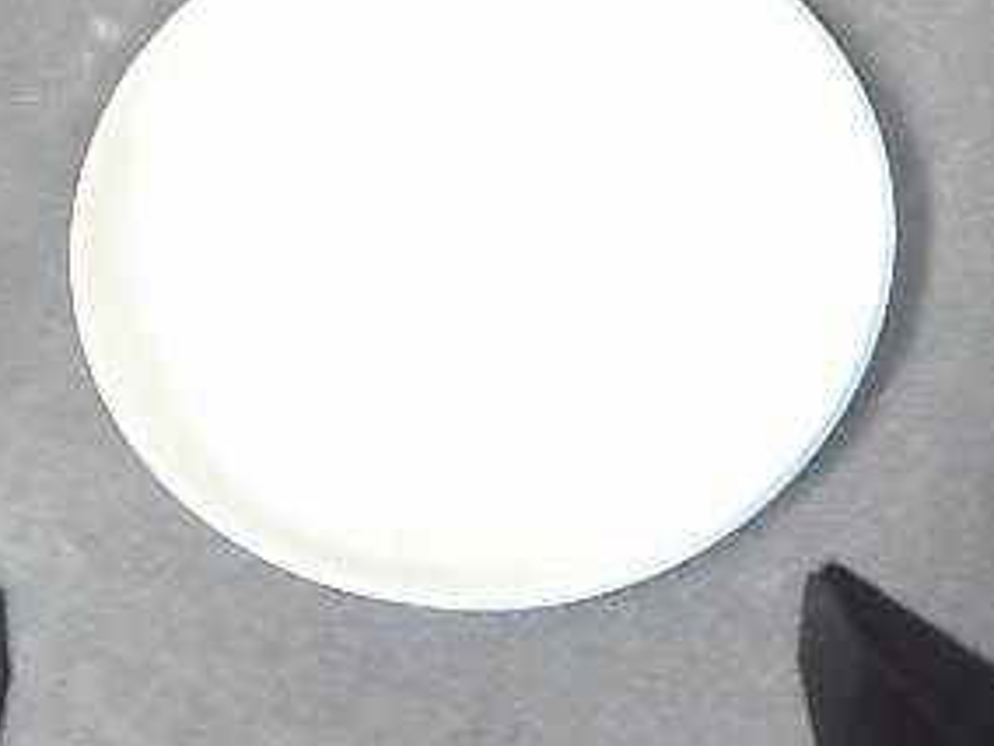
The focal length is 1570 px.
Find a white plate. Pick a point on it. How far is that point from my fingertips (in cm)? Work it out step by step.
Where the fingertips would meet: at (415, 623), depth ≈ 12.3 cm
White plate: at (481, 246), depth ≈ 42.3 cm
Forward = object depth - fingertip depth = 42.3 - 12.3 = 30.0 cm
Right of the fingertips ≈ 2.0 cm
Down from the fingertips ≈ -2.9 cm
Total distance = √(forward² + right² + down²) = √(30.0² + 2.0² + (-2.9)²) = 30.2 cm
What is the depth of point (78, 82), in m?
0.471
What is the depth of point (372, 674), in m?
0.385
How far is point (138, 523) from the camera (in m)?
0.412
